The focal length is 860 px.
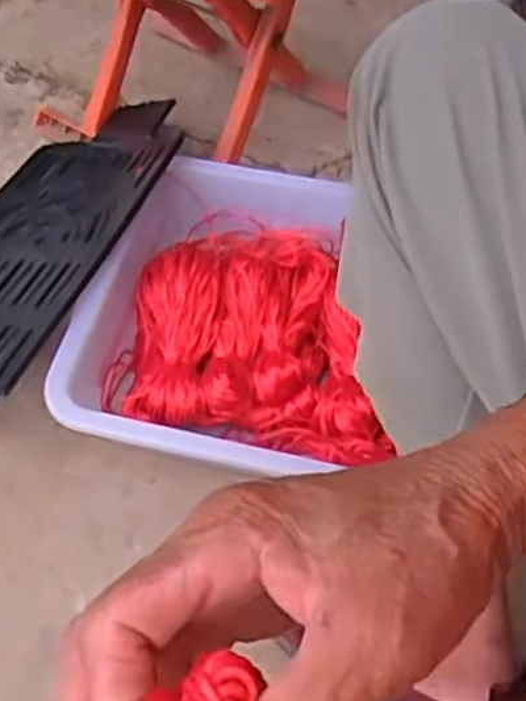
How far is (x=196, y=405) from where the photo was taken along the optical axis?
74.3cm

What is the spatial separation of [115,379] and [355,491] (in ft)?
1.90

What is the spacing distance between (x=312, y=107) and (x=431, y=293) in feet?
2.07

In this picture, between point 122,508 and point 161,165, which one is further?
point 161,165

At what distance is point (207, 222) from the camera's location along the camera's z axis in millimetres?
886

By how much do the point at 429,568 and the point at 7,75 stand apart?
40.07 inches

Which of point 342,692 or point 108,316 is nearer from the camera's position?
point 342,692

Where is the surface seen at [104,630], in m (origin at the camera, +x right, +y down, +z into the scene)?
(-0.040, 0.070, 0.225)

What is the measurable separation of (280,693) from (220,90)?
934 mm

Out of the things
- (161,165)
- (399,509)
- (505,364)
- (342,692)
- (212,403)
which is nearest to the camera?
(342,692)

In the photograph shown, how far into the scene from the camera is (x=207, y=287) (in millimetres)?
786

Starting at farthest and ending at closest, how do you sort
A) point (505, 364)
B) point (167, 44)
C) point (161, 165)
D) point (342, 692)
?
point (167, 44), point (161, 165), point (505, 364), point (342, 692)

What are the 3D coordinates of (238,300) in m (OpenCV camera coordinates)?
(-0.023, -0.047, 0.797)

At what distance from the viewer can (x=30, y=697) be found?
65.8 cm

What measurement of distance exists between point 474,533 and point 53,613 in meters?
0.55

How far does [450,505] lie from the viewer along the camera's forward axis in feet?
0.80

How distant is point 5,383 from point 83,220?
225mm

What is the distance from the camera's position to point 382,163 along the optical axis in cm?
46.8

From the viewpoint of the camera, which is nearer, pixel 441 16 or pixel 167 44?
pixel 441 16

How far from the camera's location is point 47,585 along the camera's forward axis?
0.73m

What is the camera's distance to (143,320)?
800mm

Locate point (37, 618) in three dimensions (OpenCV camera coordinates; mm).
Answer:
(-181, 212, 713)

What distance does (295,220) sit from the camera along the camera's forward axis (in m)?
0.87
